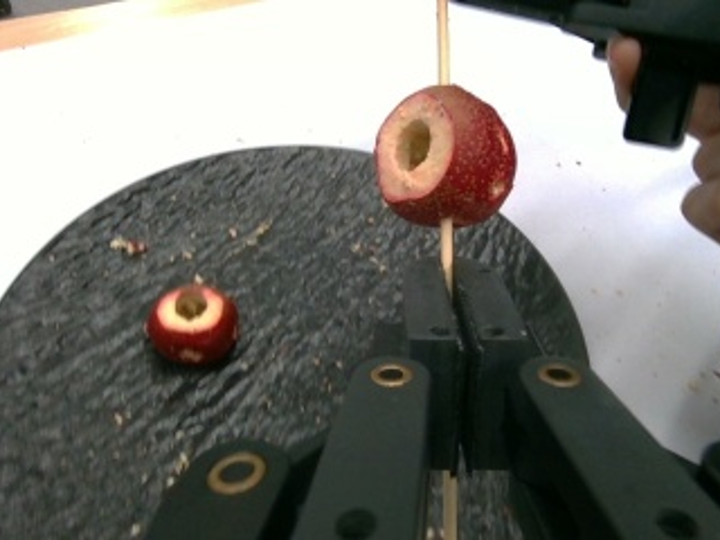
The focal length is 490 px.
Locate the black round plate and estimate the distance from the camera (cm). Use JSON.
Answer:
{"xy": [55, 370], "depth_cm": 16.5}

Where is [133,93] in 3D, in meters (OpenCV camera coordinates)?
(-0.138, -0.108, 0.308)

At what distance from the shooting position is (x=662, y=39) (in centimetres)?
13.1

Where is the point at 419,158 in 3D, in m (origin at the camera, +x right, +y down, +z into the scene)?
(0.011, -0.021, 0.090)

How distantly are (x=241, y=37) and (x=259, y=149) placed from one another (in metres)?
0.178

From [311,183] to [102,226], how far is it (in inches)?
3.58

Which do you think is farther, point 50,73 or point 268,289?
point 50,73

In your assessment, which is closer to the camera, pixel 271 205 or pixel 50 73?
pixel 271 205

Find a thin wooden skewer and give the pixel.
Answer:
[444, 241]

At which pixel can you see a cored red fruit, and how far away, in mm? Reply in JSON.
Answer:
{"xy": [444, 156], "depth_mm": 81}

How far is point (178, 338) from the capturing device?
0.168 m

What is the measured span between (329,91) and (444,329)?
0.940ft

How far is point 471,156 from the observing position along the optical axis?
79 mm

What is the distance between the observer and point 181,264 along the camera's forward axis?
20.5 cm

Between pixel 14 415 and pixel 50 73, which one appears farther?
pixel 50 73

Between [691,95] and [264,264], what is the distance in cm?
16.6

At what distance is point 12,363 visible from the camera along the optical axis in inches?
6.37

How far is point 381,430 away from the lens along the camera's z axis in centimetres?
6.0

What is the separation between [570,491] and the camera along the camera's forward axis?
53 millimetres

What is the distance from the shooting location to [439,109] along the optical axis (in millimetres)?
81
